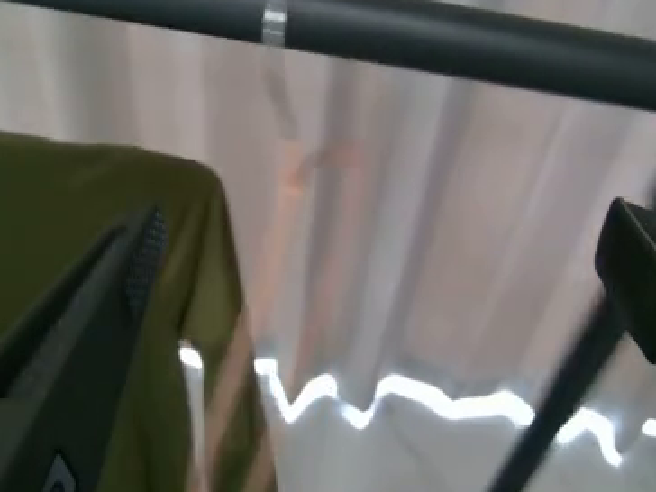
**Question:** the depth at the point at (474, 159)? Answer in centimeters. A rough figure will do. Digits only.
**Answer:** 93

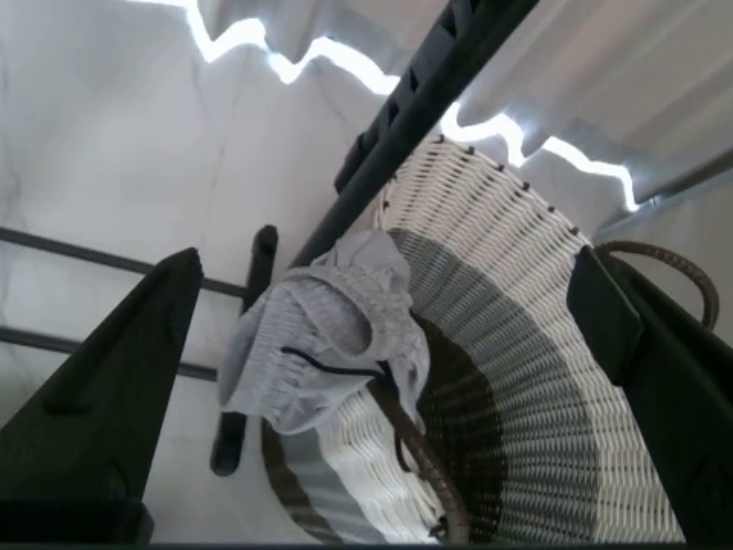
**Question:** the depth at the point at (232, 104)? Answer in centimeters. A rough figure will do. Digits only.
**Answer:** 95

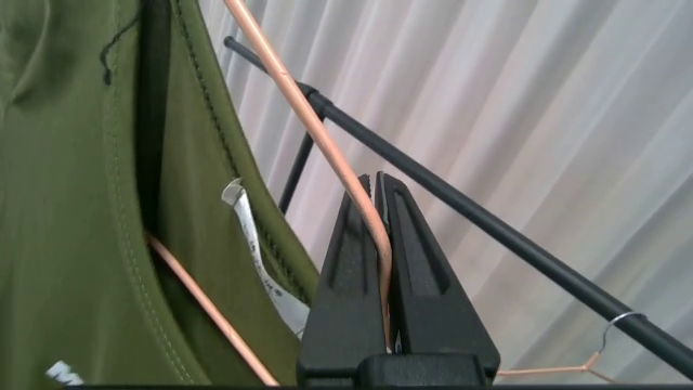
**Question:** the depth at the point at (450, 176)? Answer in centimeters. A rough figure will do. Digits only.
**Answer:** 113

